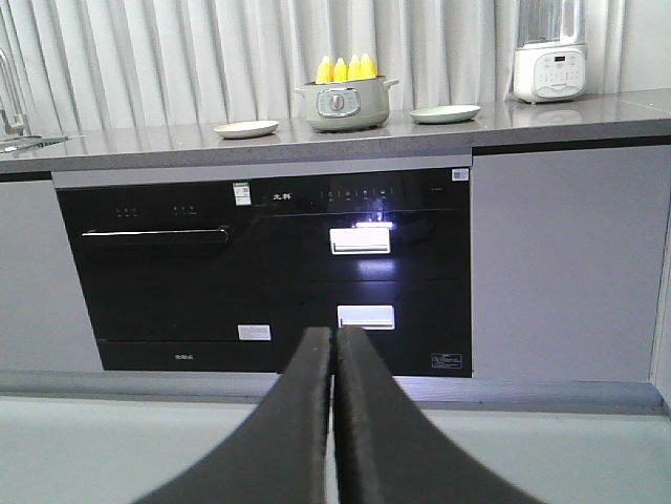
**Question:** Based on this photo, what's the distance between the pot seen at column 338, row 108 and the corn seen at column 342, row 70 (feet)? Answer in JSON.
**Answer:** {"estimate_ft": 0.7}

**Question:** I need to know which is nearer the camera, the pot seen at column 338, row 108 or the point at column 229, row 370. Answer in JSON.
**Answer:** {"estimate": "pot seen at column 338, row 108"}

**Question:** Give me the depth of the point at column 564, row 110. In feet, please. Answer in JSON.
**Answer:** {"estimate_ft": 4.8}

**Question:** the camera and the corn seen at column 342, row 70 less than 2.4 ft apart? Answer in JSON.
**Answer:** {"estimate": false}

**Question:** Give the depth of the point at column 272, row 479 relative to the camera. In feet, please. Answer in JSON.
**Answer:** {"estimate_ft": 0.2}

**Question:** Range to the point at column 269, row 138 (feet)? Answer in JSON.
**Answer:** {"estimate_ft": 4.8}

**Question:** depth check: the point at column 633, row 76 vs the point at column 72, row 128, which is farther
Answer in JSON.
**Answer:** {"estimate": "point at column 72, row 128"}

